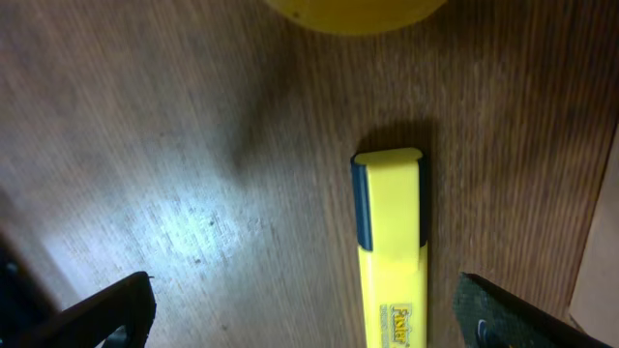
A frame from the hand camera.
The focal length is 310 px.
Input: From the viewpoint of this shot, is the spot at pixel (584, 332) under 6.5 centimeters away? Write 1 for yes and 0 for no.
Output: 0
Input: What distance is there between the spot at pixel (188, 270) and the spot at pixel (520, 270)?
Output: They're about 14.0 centimeters apart.
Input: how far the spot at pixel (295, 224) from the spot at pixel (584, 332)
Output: Estimated: 12.9 centimeters.
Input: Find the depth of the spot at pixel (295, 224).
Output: It's about 12.4 centimeters away.
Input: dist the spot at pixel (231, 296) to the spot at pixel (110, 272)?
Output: My estimate is 5.6 centimeters.
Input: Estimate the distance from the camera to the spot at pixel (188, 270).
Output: The spot at pixel (188, 270) sits about 13.8 centimeters away.
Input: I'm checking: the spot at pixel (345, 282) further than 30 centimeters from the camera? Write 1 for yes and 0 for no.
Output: 0
